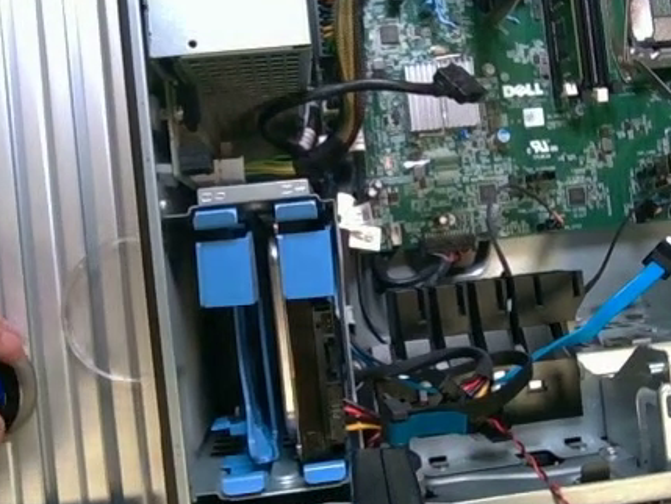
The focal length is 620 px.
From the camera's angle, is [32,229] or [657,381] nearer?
[657,381]

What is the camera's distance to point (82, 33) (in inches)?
15.77

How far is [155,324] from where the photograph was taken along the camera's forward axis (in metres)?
0.23

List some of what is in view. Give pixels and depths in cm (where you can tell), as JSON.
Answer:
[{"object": "motherboard", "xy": [524, 90], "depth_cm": 39.4}, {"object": "drive cage", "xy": [182, 324]}]

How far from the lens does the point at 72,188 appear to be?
0.40 metres

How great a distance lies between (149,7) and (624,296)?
243 mm

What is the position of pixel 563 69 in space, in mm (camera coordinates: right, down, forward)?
(144, -115, 383)

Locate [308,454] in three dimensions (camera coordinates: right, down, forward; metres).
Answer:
(-0.011, 0.083, 0.253)

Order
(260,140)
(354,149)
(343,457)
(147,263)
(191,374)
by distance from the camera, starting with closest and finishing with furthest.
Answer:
1. (147,263)
2. (343,457)
3. (191,374)
4. (354,149)
5. (260,140)

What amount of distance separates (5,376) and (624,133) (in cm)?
41.8

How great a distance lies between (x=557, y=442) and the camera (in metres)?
0.31

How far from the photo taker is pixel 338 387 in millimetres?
244

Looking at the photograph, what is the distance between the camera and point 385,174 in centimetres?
38.8

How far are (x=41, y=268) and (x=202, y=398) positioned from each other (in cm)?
17.1

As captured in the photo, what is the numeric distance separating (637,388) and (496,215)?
0.15 metres

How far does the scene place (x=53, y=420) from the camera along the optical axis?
0.40 metres

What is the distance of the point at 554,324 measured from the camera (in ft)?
1.05

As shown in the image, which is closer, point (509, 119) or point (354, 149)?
point (354, 149)
